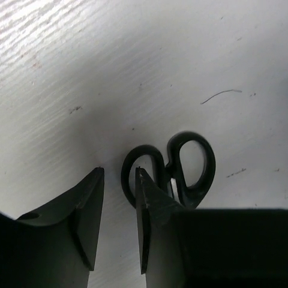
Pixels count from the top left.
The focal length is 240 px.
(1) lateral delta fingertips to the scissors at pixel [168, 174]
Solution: Right by 3.3 centimeters
